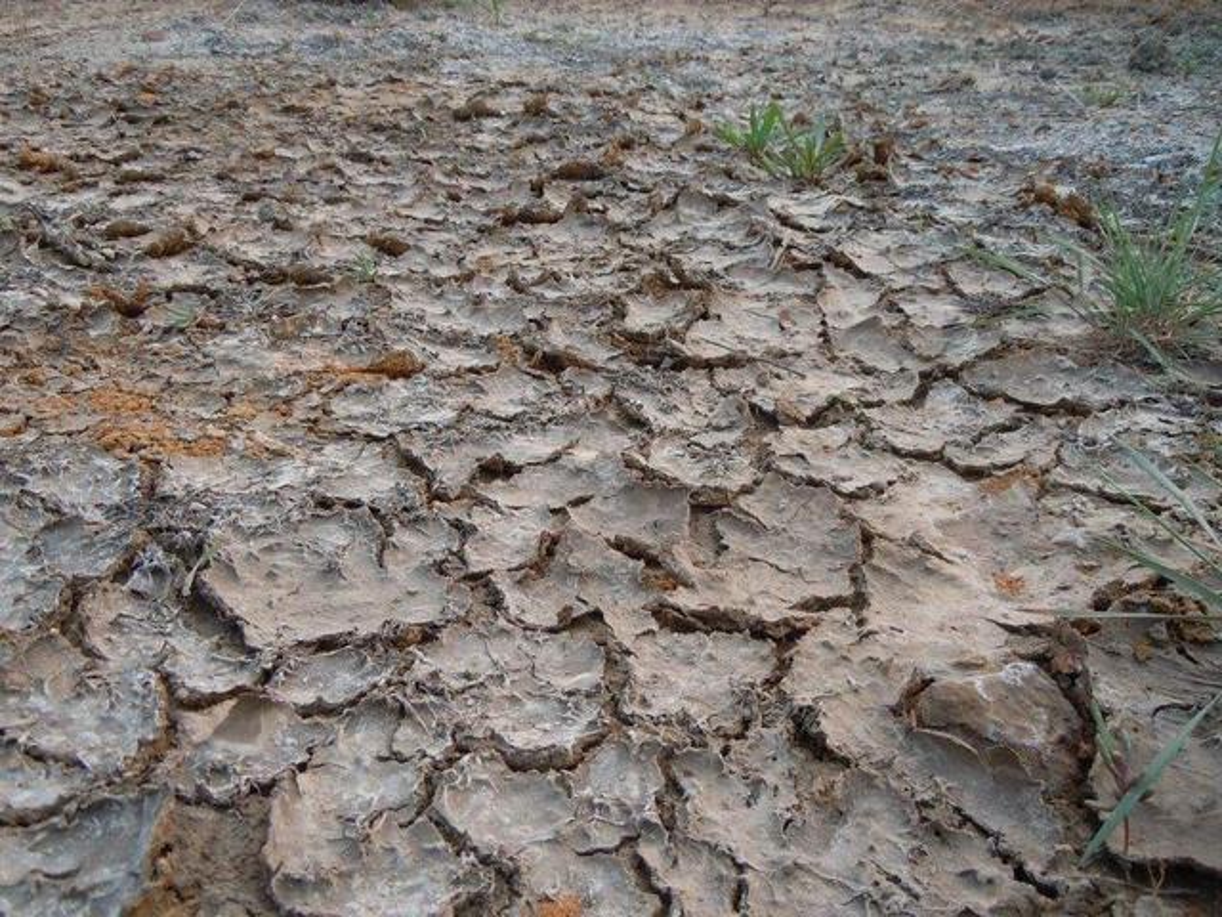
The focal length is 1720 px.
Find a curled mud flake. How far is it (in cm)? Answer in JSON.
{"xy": [331, 579], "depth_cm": 86.0}
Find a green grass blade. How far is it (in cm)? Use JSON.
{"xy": [1146, 780], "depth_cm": 72.6}
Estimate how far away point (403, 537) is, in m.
0.89
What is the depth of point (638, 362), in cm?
105.5
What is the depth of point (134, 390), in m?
0.99
